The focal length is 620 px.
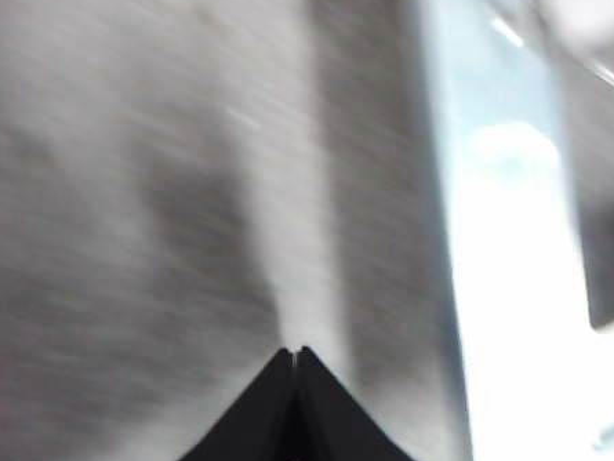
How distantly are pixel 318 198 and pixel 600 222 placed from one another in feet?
0.337

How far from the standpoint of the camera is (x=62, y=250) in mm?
112

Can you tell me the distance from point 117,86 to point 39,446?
0.066 meters

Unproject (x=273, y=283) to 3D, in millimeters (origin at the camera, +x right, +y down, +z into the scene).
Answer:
(-7, 11, 135)

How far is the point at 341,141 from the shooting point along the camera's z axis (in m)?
0.144

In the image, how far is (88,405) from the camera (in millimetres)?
115

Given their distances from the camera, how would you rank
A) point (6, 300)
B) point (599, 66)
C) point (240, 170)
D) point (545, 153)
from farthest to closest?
point (599, 66) > point (545, 153) > point (240, 170) > point (6, 300)

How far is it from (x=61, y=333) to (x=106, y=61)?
0.166 ft

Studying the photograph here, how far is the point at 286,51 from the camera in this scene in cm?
13.6

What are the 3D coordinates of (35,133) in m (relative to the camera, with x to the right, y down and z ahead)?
(-0.048, -0.017, 0.109)

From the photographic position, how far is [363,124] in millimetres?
147

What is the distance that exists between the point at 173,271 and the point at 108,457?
0.036m

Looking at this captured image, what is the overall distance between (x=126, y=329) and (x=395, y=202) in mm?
70

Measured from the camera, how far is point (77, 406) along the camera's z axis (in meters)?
0.114

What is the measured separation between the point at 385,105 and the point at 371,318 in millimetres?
51

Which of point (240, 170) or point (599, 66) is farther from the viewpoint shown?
point (599, 66)

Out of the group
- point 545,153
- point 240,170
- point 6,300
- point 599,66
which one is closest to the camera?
point 6,300

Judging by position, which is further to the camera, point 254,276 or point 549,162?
point 549,162

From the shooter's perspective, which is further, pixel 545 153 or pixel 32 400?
pixel 545 153

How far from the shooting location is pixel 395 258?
153 mm

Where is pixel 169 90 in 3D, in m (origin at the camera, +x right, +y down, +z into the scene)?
(-0.027, -0.028, 0.122)

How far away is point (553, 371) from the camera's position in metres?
0.144

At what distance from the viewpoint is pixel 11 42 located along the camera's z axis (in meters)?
0.107
